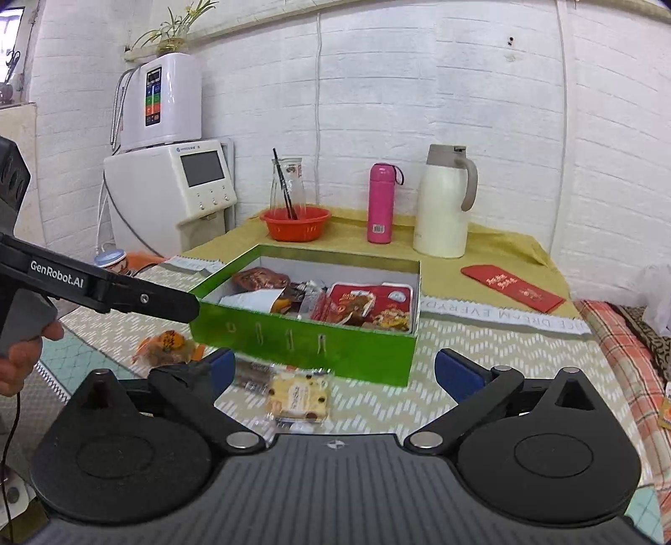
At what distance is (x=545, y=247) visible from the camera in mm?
697

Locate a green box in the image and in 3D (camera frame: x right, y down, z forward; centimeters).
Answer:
[310,340], at (-2.6, 6.9, 31.7)

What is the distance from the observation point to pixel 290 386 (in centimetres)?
29.4

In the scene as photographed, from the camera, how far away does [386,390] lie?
31.0cm

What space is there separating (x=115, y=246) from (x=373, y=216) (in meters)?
0.949

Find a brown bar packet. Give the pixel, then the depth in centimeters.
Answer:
[252,375], 31.8 centimeters

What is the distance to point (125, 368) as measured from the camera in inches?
12.34

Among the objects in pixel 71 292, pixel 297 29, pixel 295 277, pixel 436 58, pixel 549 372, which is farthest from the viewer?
pixel 297 29

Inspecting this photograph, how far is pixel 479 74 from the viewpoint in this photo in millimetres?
603

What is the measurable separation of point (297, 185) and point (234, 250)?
0.744ft

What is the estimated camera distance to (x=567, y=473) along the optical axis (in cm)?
3.5

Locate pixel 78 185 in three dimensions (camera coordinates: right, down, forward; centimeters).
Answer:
(-92.7, -31.4, 80.6)

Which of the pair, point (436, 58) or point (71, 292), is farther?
point (436, 58)

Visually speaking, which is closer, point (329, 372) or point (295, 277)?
point (329, 372)

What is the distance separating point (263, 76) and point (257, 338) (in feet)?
2.668

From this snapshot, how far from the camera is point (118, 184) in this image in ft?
2.708

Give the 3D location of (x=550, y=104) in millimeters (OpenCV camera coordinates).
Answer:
(535, -422, 561)

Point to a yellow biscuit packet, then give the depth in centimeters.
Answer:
(299,398), 28.0 centimeters

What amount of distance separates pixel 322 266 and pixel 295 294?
0.082 m

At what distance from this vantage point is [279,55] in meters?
0.750

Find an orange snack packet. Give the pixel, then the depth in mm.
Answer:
(166,345), 308 mm
